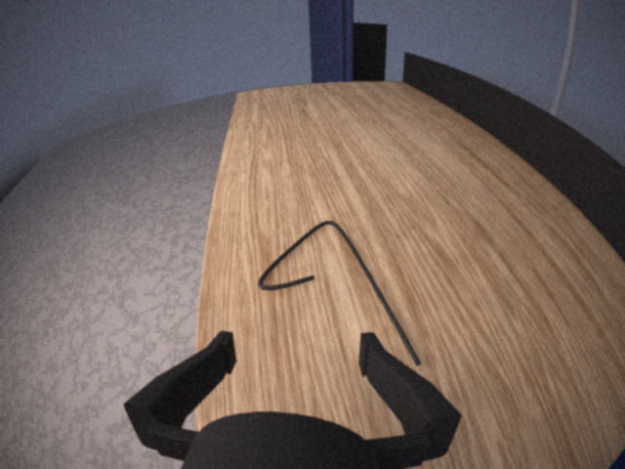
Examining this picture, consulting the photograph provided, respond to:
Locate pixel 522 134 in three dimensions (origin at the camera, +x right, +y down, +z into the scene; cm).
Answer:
(62.4, -29.7, 61.8)

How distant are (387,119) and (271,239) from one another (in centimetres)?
61.5

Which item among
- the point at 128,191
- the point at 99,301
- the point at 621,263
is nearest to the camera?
the point at 621,263

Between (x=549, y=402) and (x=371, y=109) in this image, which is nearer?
(x=549, y=402)

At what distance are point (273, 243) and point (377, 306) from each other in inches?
7.34

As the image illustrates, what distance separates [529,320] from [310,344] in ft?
1.02

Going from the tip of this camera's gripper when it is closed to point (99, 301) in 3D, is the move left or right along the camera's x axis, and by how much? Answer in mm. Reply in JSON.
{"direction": "left", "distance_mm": 1164}

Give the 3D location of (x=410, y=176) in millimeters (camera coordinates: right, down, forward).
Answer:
(211, -125, 562)

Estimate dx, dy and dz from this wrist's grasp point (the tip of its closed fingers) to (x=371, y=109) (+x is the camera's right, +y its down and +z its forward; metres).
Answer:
(0.216, -0.502, 0.740)

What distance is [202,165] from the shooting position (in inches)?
84.91

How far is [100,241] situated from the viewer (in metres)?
1.53

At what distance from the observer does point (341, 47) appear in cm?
125.3

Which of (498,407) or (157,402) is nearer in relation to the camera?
(157,402)

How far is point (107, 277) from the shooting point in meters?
1.30

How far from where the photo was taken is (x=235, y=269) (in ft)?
1.30

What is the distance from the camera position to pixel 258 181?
22.29 inches

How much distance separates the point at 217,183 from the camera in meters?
0.57

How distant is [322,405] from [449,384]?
0.476ft

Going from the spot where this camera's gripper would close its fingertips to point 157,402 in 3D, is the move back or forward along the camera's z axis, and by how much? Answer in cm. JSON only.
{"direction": "back", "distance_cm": 6.9}

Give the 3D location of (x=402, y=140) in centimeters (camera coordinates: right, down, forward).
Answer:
(24.6, -25.7, 69.8)

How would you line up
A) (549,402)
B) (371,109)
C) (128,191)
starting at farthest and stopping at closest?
(128,191) → (371,109) → (549,402)

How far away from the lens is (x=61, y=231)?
5.400 feet

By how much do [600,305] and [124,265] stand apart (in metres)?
1.94

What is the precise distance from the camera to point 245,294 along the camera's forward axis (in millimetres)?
362

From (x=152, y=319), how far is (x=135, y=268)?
0.41 meters

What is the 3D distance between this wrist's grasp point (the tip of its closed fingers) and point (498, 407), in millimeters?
269
